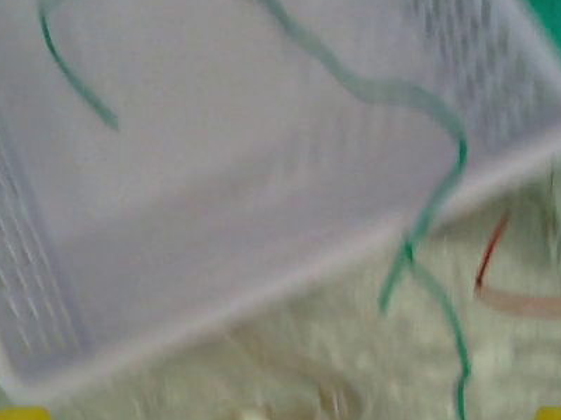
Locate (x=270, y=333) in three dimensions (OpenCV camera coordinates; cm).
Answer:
(-0.5, 6.8, 29.9)

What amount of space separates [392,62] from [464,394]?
0.190m

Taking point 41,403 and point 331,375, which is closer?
point 41,403

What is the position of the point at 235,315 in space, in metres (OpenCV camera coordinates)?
(-0.018, 0.042, 0.217)

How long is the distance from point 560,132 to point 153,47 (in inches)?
8.95

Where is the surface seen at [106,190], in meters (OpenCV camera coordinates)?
(-0.099, -0.011, 0.314)

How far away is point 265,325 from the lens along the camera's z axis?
11.80 inches

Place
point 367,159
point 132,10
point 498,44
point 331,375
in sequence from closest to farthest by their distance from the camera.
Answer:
point 498,44, point 331,375, point 367,159, point 132,10

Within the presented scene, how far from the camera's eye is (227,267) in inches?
11.95

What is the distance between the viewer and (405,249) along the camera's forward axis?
305mm

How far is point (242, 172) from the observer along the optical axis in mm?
314

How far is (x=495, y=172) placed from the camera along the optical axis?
21.4 centimetres

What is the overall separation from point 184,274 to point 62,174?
0.302ft

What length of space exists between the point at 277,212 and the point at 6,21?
203mm

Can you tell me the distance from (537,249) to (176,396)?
0.214 metres

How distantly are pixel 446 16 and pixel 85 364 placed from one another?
0.243m

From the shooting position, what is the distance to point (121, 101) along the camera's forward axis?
0.325m

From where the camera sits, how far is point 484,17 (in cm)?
26.2

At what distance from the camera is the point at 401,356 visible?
29.4 cm

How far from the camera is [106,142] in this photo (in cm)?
32.0

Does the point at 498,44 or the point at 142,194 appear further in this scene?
the point at 142,194

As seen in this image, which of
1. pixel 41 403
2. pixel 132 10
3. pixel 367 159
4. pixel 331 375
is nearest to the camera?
pixel 41 403

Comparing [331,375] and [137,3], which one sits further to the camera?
[137,3]
